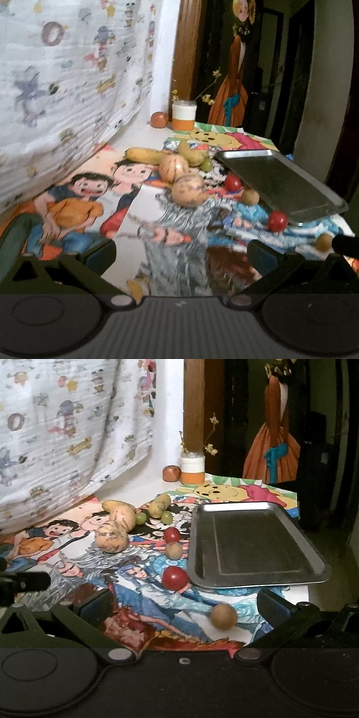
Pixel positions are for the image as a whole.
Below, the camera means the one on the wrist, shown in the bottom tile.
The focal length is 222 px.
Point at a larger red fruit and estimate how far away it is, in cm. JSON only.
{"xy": [174, 577], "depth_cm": 26.4}
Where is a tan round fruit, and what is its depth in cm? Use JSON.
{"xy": [173, 550], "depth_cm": 32.5}
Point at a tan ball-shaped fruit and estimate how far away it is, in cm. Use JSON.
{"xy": [222, 615], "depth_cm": 21.1}
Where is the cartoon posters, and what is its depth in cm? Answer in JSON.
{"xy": [129, 587], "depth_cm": 26.2}
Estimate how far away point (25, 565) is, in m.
0.296
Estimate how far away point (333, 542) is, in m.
1.720
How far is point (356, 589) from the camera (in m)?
1.073
